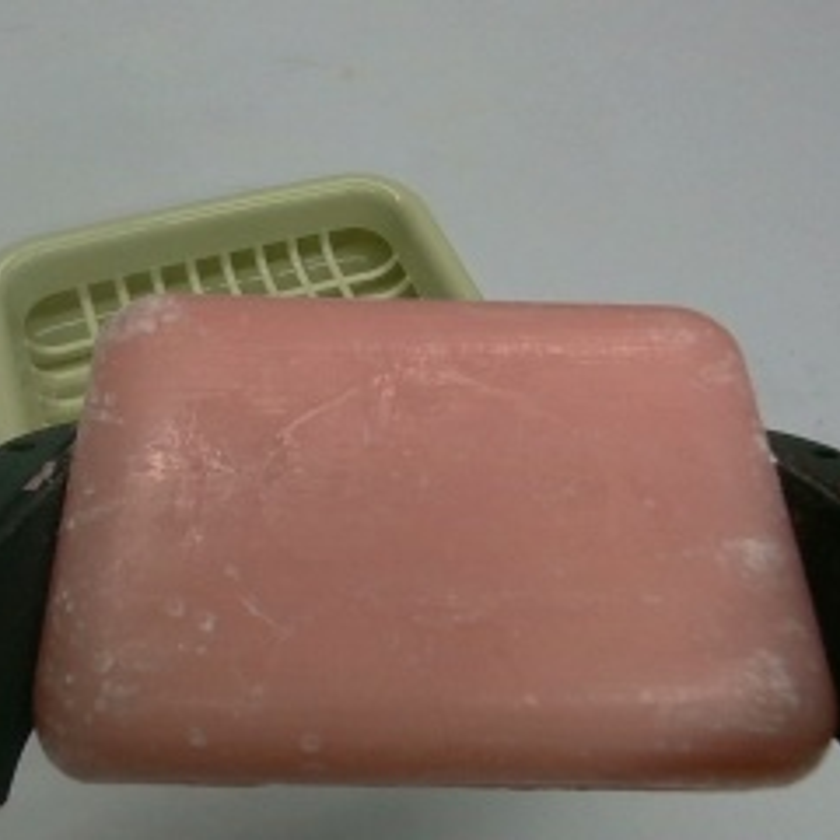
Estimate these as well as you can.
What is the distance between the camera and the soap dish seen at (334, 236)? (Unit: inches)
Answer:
8.6 in from the camera.
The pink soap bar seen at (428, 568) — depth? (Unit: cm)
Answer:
It's 6.7 cm away.
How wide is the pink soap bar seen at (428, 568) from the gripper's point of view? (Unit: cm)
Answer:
Maybe 4.6 cm.
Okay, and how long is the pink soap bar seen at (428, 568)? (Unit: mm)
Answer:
Best guess, 69 mm.
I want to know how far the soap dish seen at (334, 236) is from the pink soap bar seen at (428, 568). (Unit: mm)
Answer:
They're about 164 mm apart.
